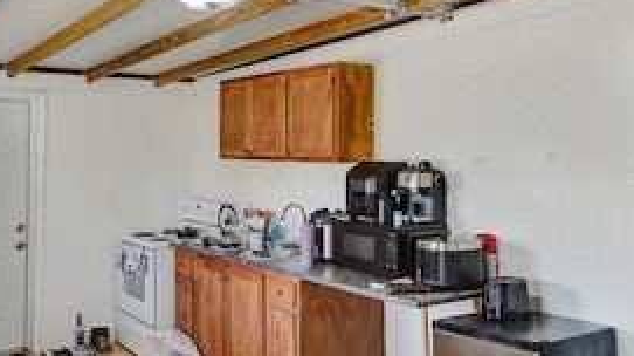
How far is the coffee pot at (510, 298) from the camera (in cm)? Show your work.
Endpoints: (481, 299), (531, 299)
Actual span ≈ 22.5 cm
Apparent span = 531 − 481 = 50 px
Focal length ≈ 670 px
Distance from the camera = focal length × actual span ÷ apparent span = 670 × 22.5 ÷ 50 = 301.5 cm
